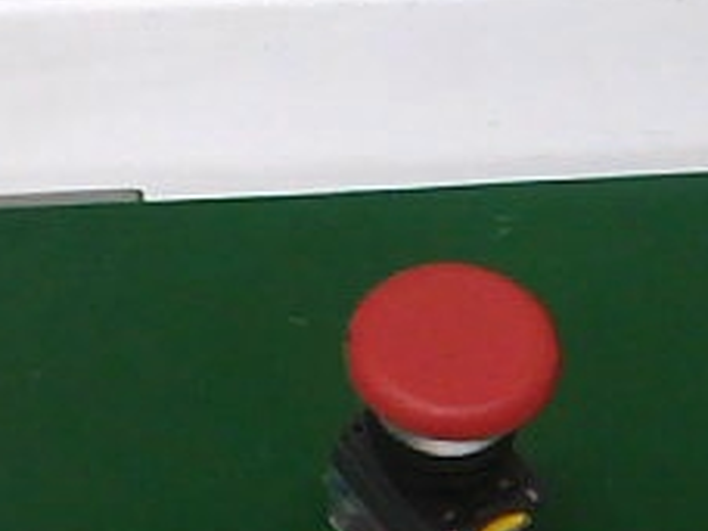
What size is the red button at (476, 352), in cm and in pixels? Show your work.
Real span ≈ 3.8 cm
Endpoints: (349, 352), (557, 352)
Span in pixels = 557 - 349 = 208 px
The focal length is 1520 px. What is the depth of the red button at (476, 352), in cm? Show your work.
Distance = focal length · real span / span in pixels = 1520 · 3.8 / 208 = 27.8 cm
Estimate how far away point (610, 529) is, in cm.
33.0
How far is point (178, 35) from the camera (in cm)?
52.2
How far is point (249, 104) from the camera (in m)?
0.504
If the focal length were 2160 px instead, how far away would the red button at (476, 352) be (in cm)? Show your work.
Distance = focal length · real span / span in pixels = 2160 · 3.8 / 208 = 39.5 cm
